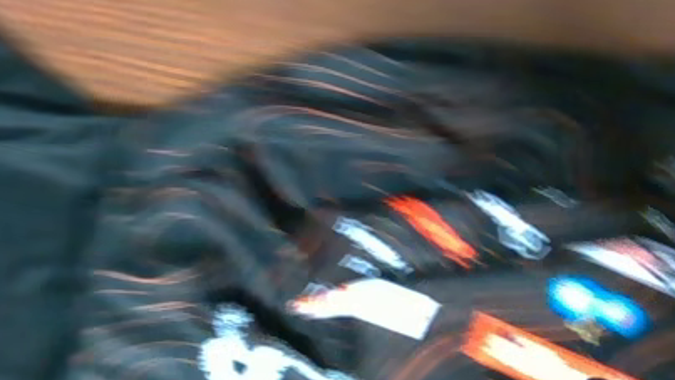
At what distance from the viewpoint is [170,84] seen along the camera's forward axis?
31.4 cm

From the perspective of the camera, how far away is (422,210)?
312 millimetres

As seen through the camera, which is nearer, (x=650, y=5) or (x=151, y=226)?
(x=151, y=226)

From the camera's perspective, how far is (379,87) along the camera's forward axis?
318mm

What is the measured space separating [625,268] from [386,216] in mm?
138

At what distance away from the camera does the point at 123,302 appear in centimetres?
30.0

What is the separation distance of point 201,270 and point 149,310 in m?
0.04

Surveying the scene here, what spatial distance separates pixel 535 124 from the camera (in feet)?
1.05

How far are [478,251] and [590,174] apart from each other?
0.08m

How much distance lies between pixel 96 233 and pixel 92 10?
0.429ft

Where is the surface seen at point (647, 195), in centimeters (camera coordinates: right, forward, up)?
(17.4, 31.7, -0.4)

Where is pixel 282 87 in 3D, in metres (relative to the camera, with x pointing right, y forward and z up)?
(-0.032, 0.316, 0.058)

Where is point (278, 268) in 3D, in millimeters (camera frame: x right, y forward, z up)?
(-34, 305, -45)

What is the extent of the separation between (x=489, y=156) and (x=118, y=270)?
0.22 m

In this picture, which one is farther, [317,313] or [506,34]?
[506,34]

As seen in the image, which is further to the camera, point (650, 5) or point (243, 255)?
point (650, 5)

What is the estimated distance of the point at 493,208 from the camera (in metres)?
0.31

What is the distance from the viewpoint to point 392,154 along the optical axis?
1.031ft

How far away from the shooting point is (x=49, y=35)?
31.4 centimetres

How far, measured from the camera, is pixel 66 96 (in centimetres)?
31.1

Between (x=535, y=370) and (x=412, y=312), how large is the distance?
0.249ft
